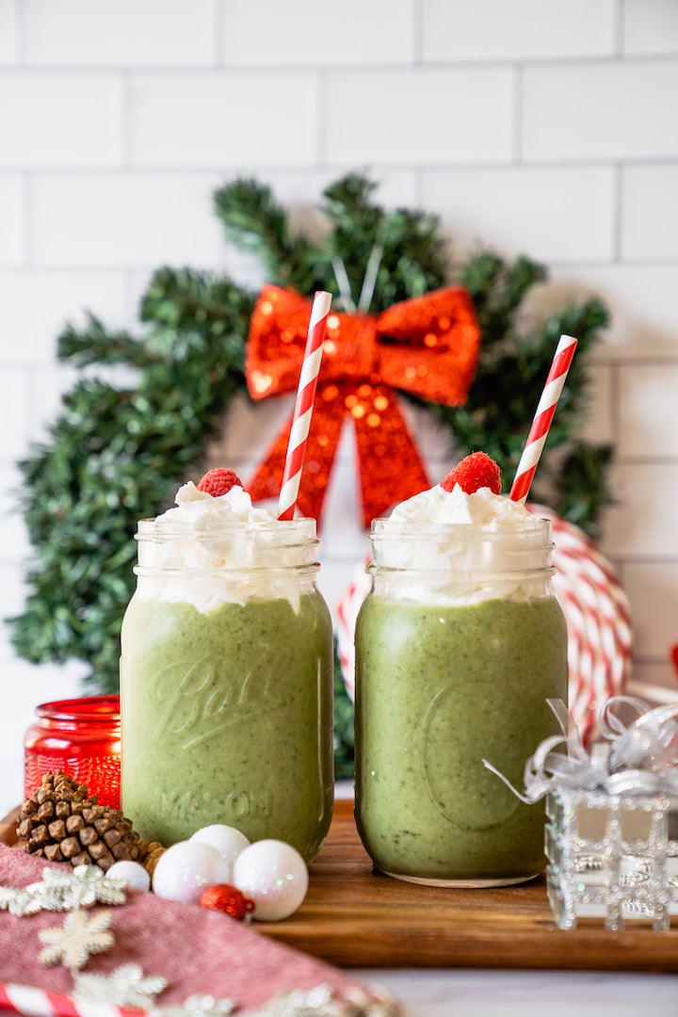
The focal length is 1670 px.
How wide is the red glass candle holder, so I know how far to open the claw? Use inches.
1.8
Test: the mason jar at (x=453, y=700) width greater than 4 inches?
No.
10 inches wide hole, the red glitter bow at (x=361, y=388) pass or not
Yes.
How wide does the green pine wreath measure? Use inches.
12.3
Which sits closer to the camera, the green pine wreath or the brown glitter pine cone, in this frame?
brown glitter pine cone
